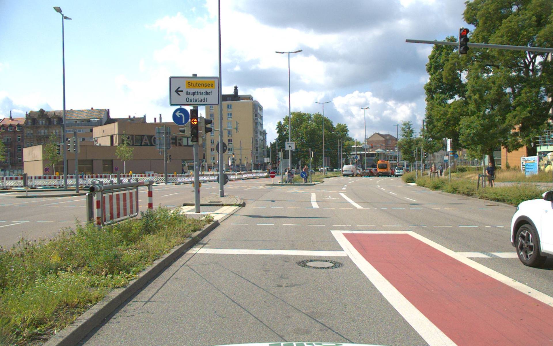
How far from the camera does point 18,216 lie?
15.0 m

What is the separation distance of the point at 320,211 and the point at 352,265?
988 cm

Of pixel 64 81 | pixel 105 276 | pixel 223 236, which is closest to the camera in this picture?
pixel 105 276

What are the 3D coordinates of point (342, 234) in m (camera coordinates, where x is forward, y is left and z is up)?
(10.96, -1.45, -1.44)

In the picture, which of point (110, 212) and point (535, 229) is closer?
point (535, 229)

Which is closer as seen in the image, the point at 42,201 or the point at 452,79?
the point at 42,201

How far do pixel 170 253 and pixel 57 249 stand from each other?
66.4 inches

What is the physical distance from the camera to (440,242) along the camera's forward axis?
9804 millimetres

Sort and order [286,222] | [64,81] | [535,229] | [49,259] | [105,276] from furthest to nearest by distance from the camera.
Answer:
[64,81] → [286,222] → [535,229] → [49,259] → [105,276]

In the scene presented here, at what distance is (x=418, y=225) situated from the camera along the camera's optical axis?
42.1 feet

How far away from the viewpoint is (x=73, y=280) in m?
4.70

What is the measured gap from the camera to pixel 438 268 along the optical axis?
7322 mm

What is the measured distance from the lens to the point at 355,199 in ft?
78.0

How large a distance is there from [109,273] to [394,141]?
52432 mm

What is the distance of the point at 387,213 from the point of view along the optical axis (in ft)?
53.5

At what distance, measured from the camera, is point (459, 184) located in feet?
93.8

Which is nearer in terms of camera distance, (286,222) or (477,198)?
(286,222)

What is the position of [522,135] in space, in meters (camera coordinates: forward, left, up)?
(43.86, -22.82, 3.14)

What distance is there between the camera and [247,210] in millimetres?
17587

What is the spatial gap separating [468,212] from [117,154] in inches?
1801

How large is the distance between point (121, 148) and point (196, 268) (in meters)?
50.6

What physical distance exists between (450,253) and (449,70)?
45829 mm

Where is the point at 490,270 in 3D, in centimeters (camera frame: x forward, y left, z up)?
(708, -318, -146)
